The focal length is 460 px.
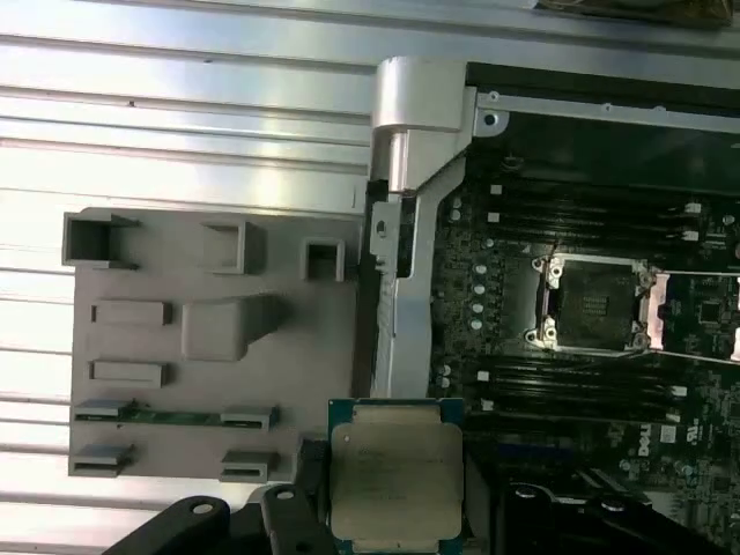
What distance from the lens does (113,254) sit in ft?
1.151

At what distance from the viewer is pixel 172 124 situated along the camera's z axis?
0.357m

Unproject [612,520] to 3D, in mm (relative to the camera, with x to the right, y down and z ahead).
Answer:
(56, 54, 103)

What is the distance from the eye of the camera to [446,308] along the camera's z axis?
34.8cm

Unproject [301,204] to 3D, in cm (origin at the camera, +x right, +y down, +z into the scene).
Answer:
(-5.2, -6.3, 36.0)

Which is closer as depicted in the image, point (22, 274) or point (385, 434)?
point (385, 434)

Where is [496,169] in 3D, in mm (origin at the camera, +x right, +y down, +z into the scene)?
(93, -83, 332)

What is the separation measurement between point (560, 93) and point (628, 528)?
0.554 feet

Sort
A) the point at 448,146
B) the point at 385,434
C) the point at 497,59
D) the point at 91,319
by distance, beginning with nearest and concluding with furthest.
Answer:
1. the point at 385,434
2. the point at 448,146
3. the point at 91,319
4. the point at 497,59

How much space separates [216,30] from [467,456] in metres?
0.363

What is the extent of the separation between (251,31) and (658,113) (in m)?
0.298

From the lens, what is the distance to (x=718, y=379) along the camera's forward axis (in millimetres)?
353

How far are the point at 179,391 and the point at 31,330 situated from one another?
12.8 centimetres

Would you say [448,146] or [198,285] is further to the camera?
[198,285]

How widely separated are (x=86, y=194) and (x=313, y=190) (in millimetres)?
179

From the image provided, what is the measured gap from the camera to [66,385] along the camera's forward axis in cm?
35.6

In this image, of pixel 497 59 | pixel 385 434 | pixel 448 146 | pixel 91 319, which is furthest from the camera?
pixel 497 59

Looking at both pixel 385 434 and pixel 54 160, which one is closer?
pixel 385 434

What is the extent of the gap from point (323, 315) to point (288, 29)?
0.742 ft

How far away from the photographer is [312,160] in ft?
1.181

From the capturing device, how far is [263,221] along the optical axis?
35.5 cm

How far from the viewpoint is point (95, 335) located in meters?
0.349

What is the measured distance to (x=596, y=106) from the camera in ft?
0.645
